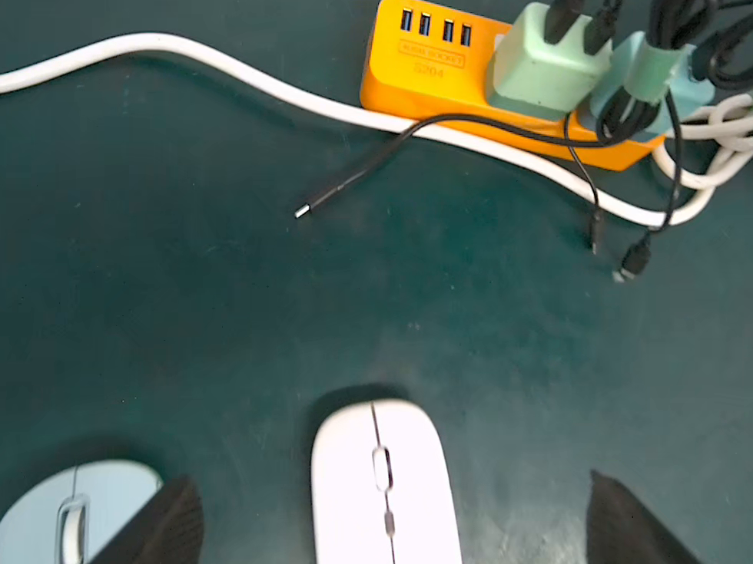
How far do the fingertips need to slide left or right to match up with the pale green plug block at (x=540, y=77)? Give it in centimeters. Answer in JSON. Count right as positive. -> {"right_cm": 6.4}
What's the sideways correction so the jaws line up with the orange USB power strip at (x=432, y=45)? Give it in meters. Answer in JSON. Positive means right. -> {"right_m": 0.020}
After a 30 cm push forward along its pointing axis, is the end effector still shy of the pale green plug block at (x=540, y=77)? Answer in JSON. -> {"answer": false}
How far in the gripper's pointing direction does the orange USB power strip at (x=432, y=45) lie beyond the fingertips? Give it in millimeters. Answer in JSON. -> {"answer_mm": 199}
